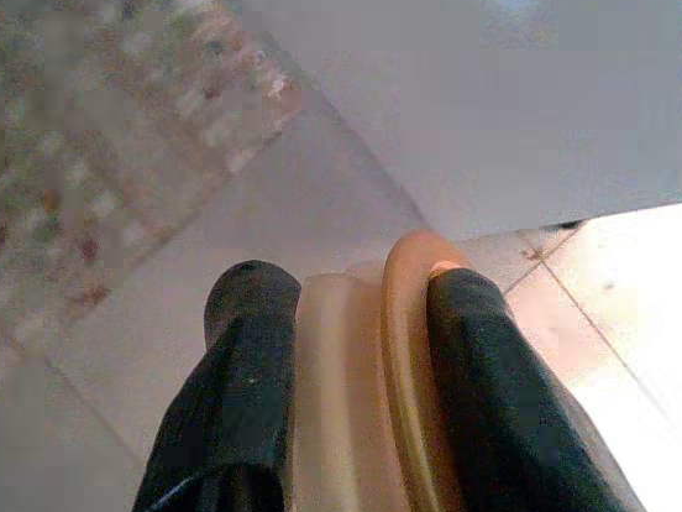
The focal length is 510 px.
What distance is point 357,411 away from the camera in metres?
0.071

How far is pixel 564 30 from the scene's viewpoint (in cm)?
26.8

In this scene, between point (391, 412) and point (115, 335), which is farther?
point (115, 335)

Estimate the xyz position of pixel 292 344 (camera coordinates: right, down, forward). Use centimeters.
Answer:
(-0.7, 1.3, 7.3)

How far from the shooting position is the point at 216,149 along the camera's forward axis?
0.647 m

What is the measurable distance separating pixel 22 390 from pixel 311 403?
2.290ft

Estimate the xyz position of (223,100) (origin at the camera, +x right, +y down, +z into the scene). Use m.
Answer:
(-0.155, -0.203, 0.648)

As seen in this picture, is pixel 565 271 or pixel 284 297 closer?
pixel 284 297

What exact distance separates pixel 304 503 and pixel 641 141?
0.294m

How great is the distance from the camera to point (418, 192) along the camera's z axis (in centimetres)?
64.0

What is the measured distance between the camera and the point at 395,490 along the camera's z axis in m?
0.064

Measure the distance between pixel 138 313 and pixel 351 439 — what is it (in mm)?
630

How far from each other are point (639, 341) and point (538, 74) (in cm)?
56.9

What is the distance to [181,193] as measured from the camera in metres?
0.642

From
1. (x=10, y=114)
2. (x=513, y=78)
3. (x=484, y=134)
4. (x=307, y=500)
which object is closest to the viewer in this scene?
(x=307, y=500)

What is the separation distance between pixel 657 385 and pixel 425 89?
1.930ft

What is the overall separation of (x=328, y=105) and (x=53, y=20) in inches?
14.41

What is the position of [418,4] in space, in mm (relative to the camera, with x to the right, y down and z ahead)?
(54, -176, 353)

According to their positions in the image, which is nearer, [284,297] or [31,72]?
[284,297]

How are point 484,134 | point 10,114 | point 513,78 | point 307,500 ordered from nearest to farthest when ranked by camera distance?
point 307,500, point 513,78, point 484,134, point 10,114

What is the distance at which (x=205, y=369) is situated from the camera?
0.067m

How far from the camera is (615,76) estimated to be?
264 millimetres

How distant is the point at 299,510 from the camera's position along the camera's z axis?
6.6cm
